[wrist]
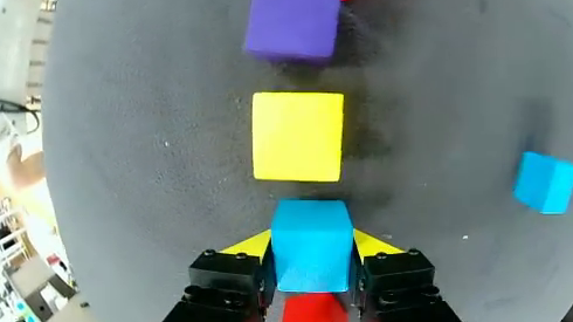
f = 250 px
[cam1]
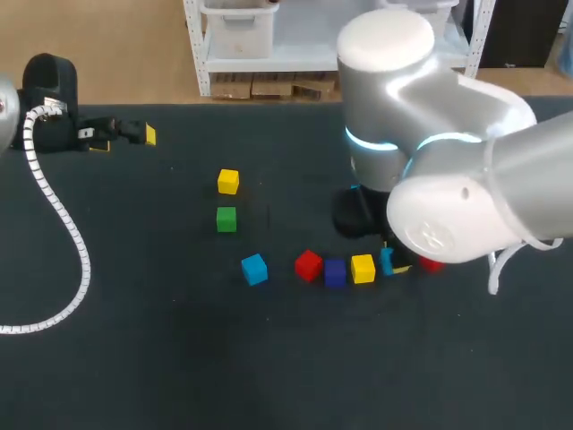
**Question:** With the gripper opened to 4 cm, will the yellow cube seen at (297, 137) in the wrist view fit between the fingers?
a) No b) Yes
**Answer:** b)

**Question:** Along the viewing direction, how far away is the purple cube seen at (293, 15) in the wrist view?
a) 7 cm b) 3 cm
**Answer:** a)

